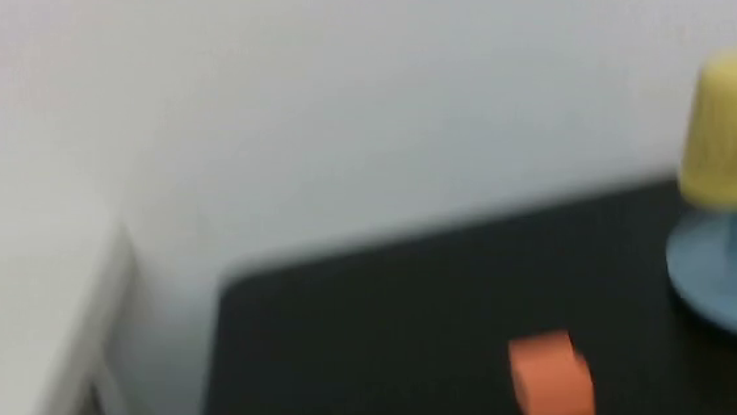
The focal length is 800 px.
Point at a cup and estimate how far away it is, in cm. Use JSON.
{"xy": [728, 129], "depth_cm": 48.5}
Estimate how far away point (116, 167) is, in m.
0.690
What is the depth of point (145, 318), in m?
0.780
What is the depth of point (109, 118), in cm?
66.5
